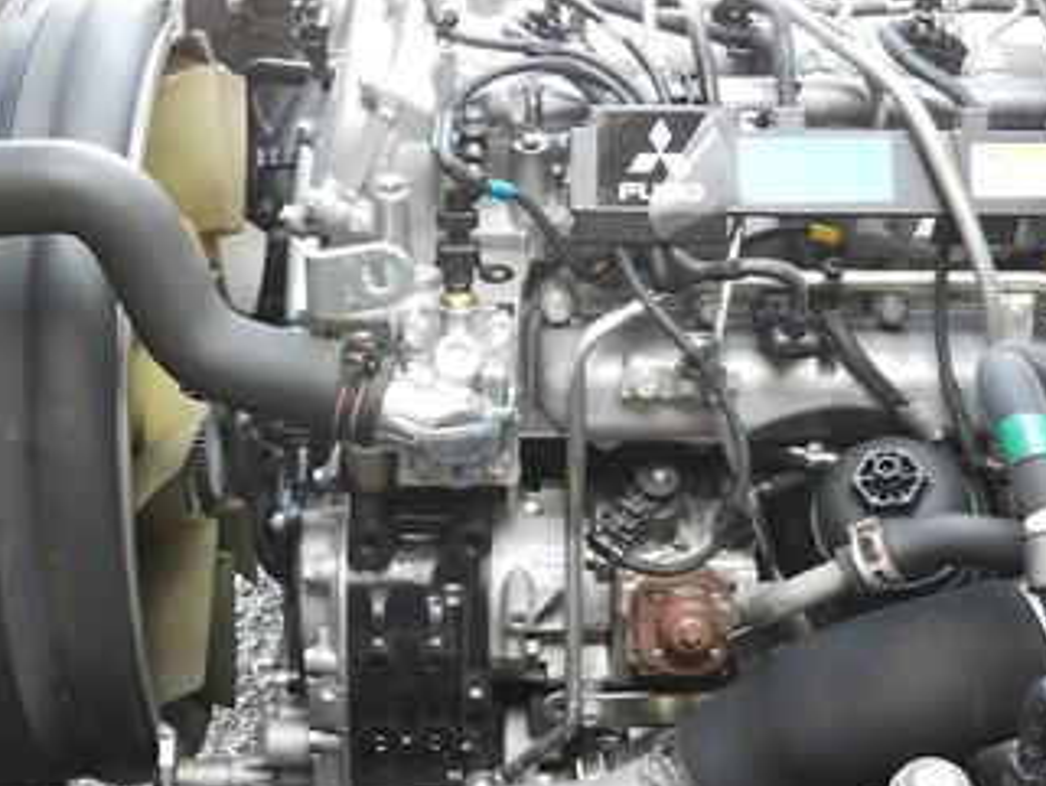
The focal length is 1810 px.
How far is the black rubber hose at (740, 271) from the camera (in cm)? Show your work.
Opposite edges: (668, 248), (811, 301)
Physical span ≈ 7.8 cm
Span in the image = sqrt((811 - 668)^2 + (301 - 248)^2) = 153 px
Depth = focal length * physical span / span in the image = 1810 * 7.8 / 153 = 92.3 cm
